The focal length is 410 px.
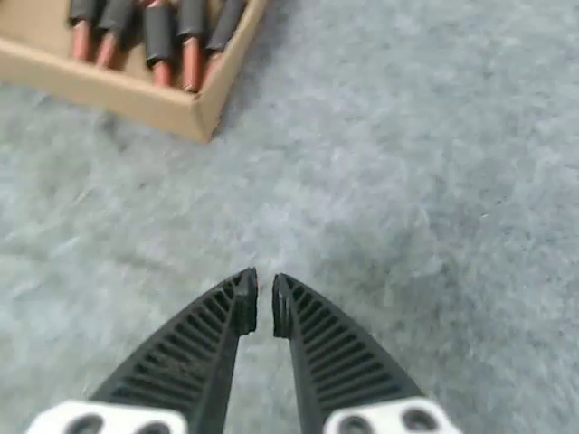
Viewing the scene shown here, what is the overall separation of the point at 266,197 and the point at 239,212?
0.054 feet

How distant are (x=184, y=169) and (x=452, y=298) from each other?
5.98 inches

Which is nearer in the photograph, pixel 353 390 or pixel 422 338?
pixel 353 390

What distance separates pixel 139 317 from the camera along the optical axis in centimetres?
19.4

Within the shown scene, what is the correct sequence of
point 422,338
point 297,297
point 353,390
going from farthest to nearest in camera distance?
point 422,338 > point 297,297 > point 353,390

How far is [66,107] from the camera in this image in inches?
9.12

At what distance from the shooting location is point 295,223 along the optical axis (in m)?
0.211

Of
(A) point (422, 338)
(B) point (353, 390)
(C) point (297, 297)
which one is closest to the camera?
(B) point (353, 390)

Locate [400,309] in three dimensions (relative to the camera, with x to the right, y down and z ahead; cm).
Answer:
(5.5, 4.6, 19.7)

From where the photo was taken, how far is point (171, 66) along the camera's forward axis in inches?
8.78

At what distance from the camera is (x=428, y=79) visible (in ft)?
0.791

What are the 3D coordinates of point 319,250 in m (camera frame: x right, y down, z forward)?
(0.017, 0.019, 0.207)

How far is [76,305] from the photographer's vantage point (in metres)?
0.196

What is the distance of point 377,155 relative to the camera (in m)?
0.224

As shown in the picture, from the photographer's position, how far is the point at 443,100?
23.7cm

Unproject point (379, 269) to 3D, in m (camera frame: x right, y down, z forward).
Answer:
(0.047, 0.028, 0.204)

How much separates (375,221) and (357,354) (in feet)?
0.412

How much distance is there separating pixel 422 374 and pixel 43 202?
0.671ft

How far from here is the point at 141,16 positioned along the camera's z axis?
242 mm

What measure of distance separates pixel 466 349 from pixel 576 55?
0.639 feet

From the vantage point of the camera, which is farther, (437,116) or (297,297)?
(437,116)
